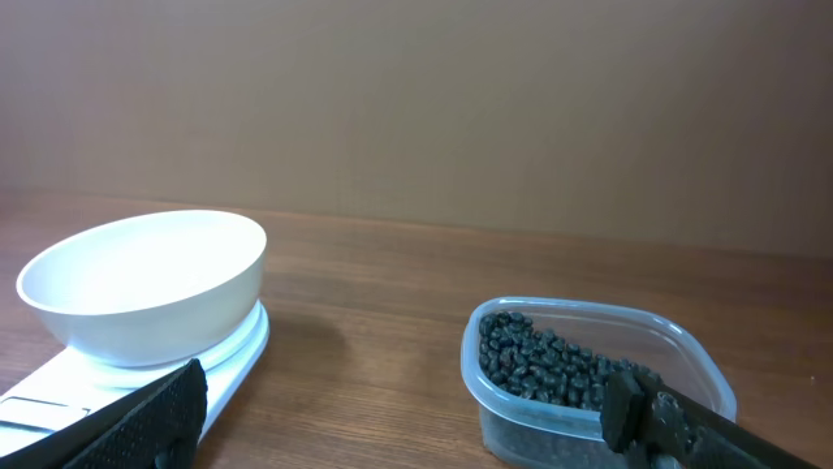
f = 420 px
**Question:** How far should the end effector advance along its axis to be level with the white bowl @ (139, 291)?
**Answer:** The white bowl is 25.0 cm ahead.

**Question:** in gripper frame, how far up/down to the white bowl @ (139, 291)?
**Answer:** In the gripper frame, the vertical correction needed to align with the white bowl @ (139, 291) is 13.3 cm down.

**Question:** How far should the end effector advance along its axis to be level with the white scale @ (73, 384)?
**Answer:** The white scale is 15.9 cm ahead.

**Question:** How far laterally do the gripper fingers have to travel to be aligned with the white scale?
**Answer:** About 24.9 cm left.

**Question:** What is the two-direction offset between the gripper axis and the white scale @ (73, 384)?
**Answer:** Move the gripper 24.9 cm left and 15.7 cm down.

